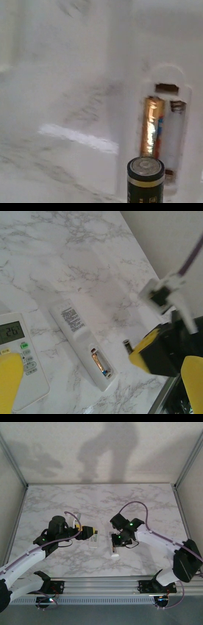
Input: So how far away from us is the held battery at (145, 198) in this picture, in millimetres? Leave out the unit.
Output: 76
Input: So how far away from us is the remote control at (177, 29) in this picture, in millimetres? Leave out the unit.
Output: 135
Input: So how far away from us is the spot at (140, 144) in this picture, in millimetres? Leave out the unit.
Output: 152
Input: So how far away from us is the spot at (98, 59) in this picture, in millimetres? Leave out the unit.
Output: 171
